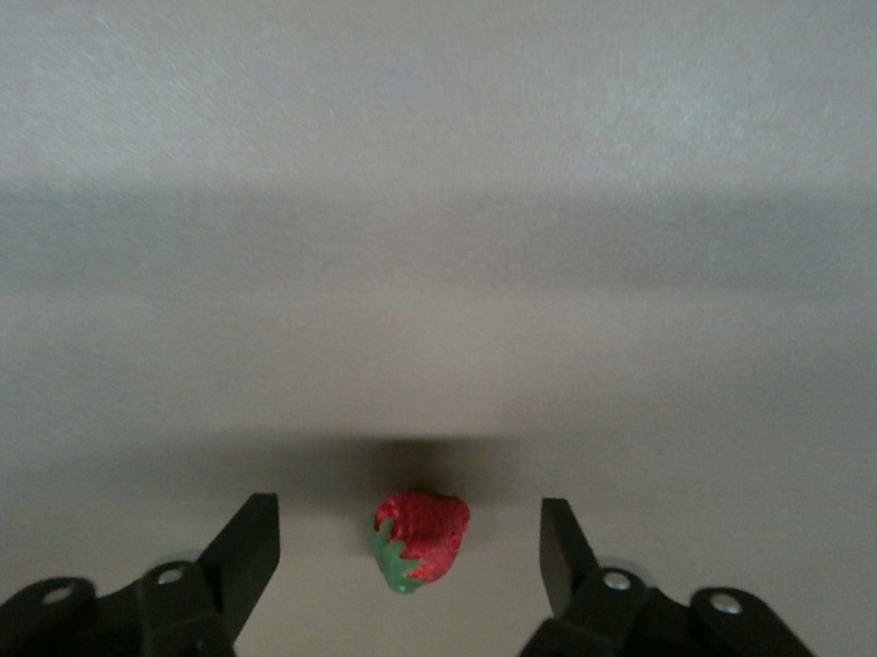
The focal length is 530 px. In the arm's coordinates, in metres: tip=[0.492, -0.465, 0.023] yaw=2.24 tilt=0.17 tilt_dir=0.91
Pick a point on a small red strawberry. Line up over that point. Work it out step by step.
Small red strawberry: pixel (418, 526)
Going straight down, the gripper lands at: (409, 520)
Gap right in the picture ~ 0.002 m
Gap up in the picture ~ -0.002 m
Picture right, in the arm's axes = (cos(yaw), sin(yaw)) = (cos(2.24), sin(2.24)) = (-0.620, 0.784)
Picture up, in the arm's axes = (-sin(yaw), cos(yaw)) = (-0.784, -0.620)
Move = gap right * picture right + gap up * picture up = 0.002 * (-0.620, 0.784) + (-0.002) * (-0.784, -0.620) = (0.000, 0.003) m
Goal = tip + move = (0.492, -0.465) + (0.000, 0.003) = (0.492, -0.462) m
Distance to move = sqrt(0.000**2 + 0.003**2) = 0.003 m
Lined up before the move (within 0.02 m)? 0.003 < 0.02, so yes
